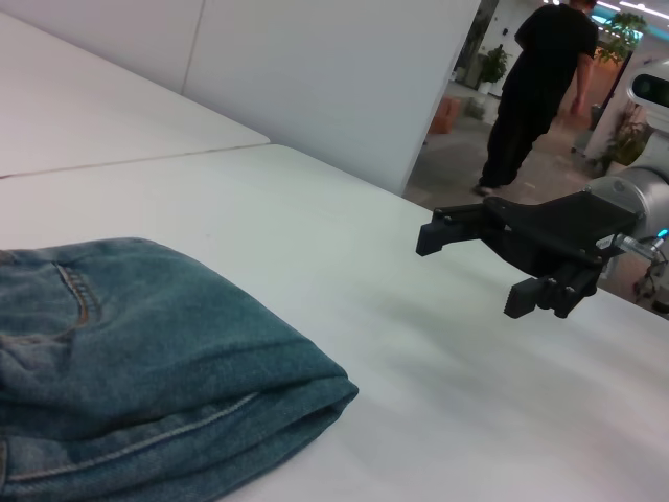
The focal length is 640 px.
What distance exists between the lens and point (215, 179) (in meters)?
0.691

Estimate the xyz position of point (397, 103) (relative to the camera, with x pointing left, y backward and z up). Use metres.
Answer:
(-0.098, -0.889, 0.210)

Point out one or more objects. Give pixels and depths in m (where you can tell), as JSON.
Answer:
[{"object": "person", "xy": [544, 85]}, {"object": "shorts", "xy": [137, 346], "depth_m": 0.313}]

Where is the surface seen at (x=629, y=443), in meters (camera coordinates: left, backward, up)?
(-0.214, -0.457, -0.135)

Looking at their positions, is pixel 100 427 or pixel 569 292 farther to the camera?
pixel 569 292

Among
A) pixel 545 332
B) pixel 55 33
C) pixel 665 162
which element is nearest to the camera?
pixel 665 162

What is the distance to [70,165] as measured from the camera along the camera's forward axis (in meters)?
0.589

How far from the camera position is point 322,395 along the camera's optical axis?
34.0cm

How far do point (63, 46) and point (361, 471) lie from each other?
3.093 ft

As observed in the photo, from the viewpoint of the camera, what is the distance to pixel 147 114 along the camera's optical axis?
0.840 m

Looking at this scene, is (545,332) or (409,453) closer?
(409,453)

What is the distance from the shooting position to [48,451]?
0.845 ft

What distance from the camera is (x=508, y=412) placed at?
0.442m

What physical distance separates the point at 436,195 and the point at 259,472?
118.18 inches

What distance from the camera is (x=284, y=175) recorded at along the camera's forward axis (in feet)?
2.609

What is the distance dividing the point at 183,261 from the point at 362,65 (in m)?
0.574

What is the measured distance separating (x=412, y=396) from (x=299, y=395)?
115mm

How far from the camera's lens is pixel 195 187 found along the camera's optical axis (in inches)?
25.42
